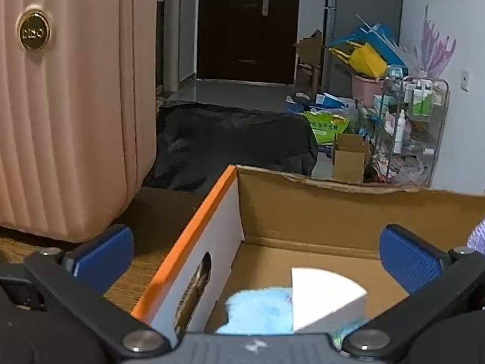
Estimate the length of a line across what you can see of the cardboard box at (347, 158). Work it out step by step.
Real span ≈ 18.0 cm
Endpoints: (332, 156), (367, 161)
Span in the image = √((367 − 332)² + (161 − 156)²) = 35 px
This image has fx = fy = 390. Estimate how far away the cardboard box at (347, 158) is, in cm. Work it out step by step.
Depth = focal length × real span ÷ span in the image = 390 × 18.0 ÷ 35 = 200.6 cm
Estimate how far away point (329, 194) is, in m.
0.294
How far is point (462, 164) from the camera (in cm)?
150.0
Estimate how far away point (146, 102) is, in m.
0.339
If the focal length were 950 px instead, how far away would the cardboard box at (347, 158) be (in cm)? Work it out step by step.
Depth = focal length × real span ÷ span in the image = 950 × 18.0 ÷ 35 = 488.6 cm
